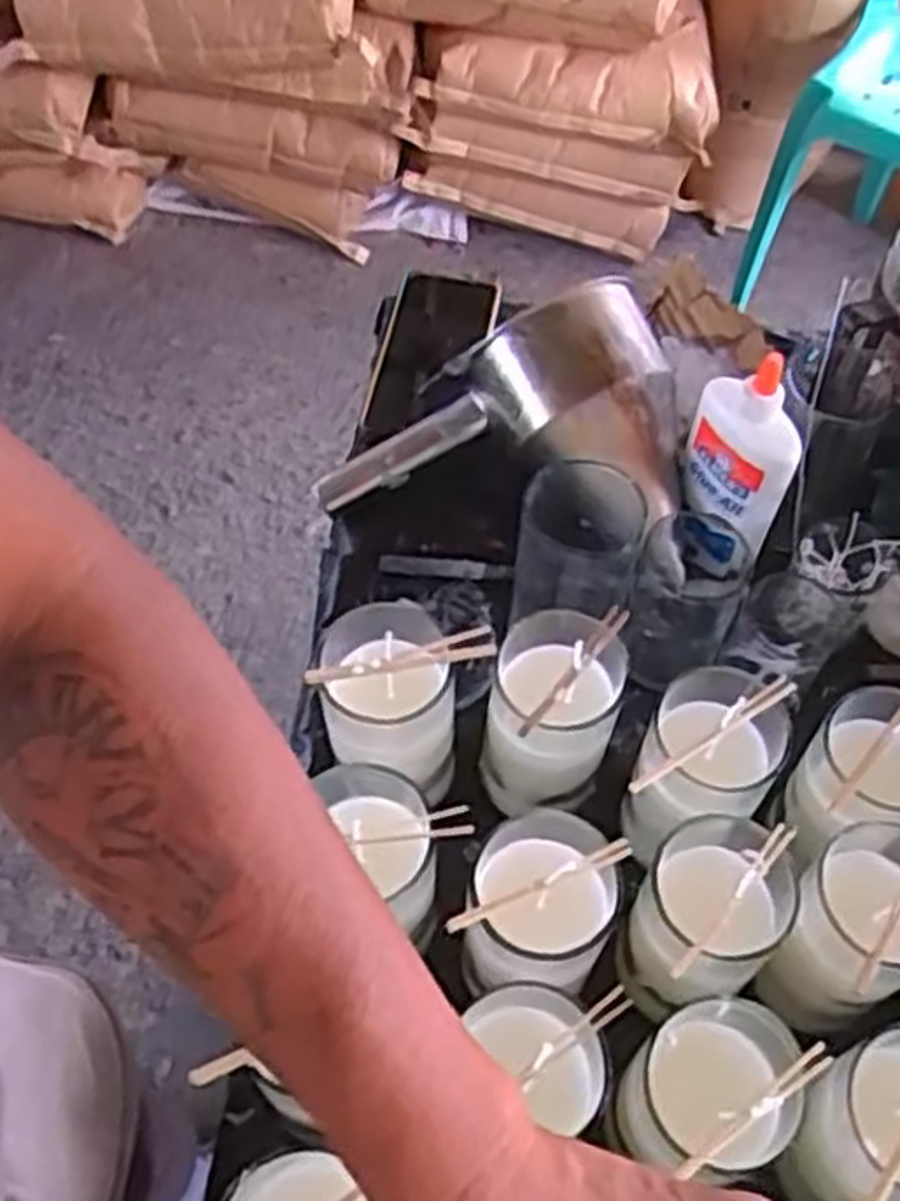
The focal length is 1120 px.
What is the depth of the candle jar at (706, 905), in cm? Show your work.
Edge pixels: (752, 821), (653, 1018)
Physical size ≈ 10.4 cm
Apparent size = √((752 - 653)² + (1018 - 821)²) = 220 px
Distance from the camera = focal length · physical size / apparent size = 1120 · 10.4 / 220 = 52.9 cm
